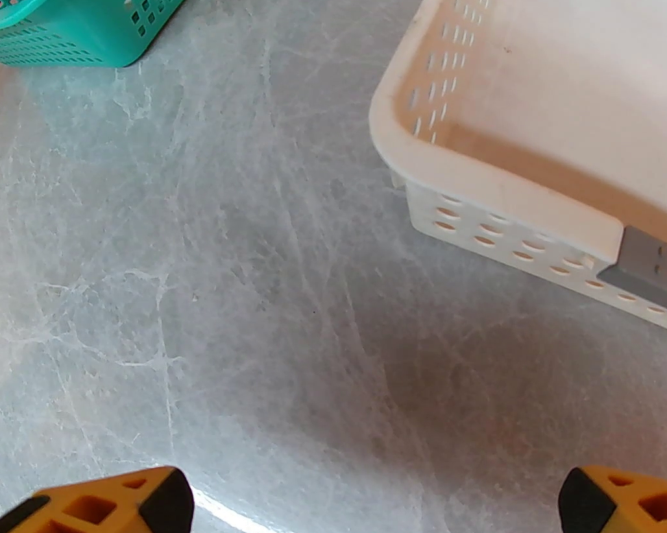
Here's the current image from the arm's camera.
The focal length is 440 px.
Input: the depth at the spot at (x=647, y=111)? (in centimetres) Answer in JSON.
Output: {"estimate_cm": 16.6}
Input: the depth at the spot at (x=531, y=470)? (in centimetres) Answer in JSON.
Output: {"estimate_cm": 14.4}
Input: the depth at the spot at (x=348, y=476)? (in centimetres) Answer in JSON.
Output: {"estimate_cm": 15.6}
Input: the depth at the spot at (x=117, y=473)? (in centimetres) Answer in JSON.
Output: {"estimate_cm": 17.2}
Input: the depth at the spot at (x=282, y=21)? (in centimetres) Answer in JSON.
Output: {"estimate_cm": 21.6}
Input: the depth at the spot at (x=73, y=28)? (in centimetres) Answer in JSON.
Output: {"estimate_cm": 16.5}
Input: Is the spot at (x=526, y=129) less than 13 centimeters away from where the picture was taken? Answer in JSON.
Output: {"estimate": false}
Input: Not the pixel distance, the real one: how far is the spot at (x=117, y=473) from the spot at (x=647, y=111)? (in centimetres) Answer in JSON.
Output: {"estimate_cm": 32.1}
